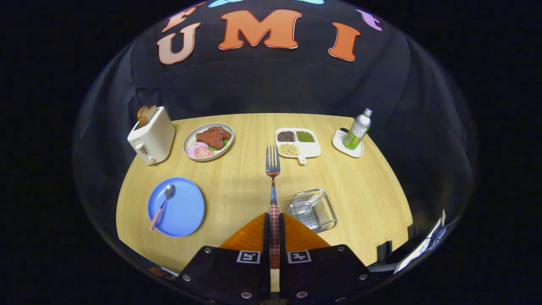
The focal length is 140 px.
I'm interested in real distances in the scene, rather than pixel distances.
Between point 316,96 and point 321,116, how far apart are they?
13.3cm

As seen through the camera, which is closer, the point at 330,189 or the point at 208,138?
the point at 330,189

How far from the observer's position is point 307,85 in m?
0.578

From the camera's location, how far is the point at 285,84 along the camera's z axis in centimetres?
57.5

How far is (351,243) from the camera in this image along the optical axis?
0.772ft

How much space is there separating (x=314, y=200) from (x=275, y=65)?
2.055ft

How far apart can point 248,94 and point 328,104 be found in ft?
1.403

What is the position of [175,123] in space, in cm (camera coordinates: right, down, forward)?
(-51.4, -20.9, 56.5)

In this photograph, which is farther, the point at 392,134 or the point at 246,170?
the point at 392,134

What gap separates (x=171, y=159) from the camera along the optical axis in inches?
15.95

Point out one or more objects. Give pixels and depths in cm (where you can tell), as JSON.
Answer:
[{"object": "white toaster", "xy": [152, 135]}, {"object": "spoon", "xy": [162, 205], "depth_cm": 27.5}, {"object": "wire cutlery holder", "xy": [312, 211]}, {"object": "white divided tray", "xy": [311, 149], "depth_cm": 44.6}, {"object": "fork", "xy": [272, 173]}, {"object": "white oval plate", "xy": [190, 142], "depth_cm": 45.2}]

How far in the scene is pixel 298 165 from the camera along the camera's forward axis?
40.6 cm

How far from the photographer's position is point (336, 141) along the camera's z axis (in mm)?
488

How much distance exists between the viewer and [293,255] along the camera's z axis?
0.201ft

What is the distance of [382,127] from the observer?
0.749m

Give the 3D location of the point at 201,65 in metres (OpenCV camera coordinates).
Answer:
(-0.351, -0.510, 0.446)

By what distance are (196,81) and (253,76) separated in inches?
11.96

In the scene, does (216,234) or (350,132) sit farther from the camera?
(350,132)
